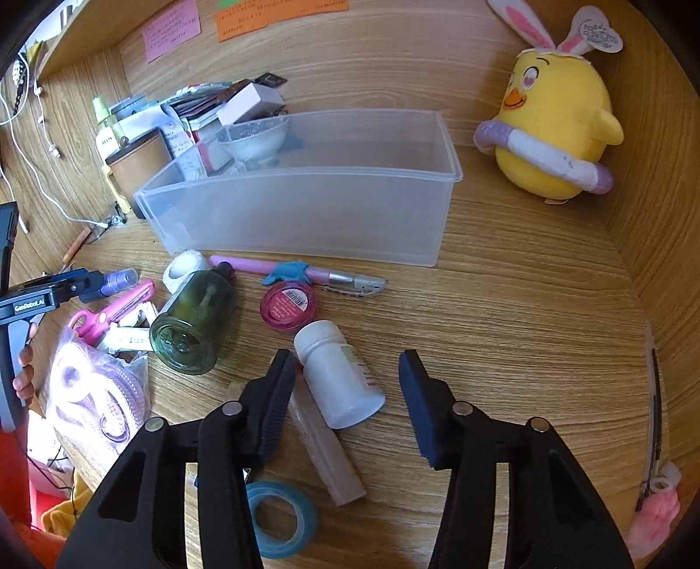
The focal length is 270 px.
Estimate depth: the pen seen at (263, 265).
About 19.4 centimeters.

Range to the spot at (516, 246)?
Looks like 18.8 centimeters.

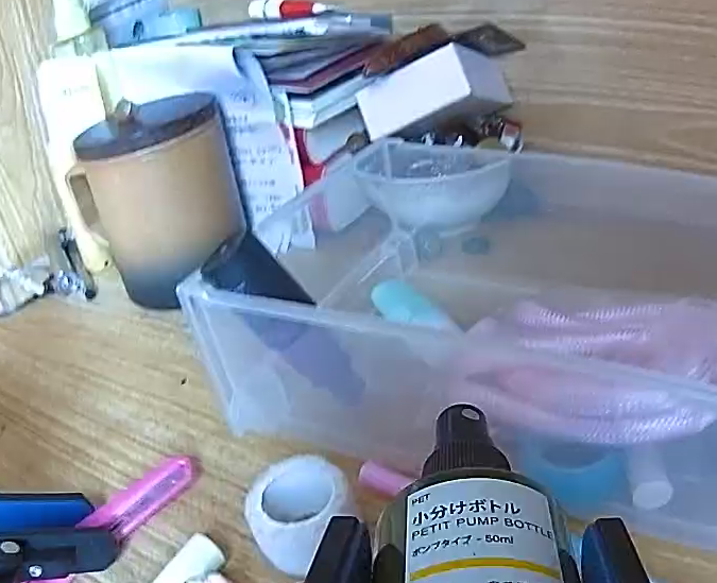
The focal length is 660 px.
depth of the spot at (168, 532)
Roughly 24.6 centimeters from the viewpoint.

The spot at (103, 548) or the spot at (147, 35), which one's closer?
The spot at (103, 548) is closer to the camera.

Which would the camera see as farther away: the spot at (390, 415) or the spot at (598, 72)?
The spot at (598, 72).

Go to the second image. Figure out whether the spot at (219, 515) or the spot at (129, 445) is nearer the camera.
The spot at (219, 515).

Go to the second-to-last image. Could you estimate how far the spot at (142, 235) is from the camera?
The spot at (142, 235) sits about 27.9 centimeters away.

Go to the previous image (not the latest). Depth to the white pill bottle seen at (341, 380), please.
It's 11.1 centimeters away.

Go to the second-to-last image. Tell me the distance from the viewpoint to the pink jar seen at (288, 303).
I'd say 16.4 centimeters.

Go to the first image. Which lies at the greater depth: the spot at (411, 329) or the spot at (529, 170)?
The spot at (529, 170) is deeper.

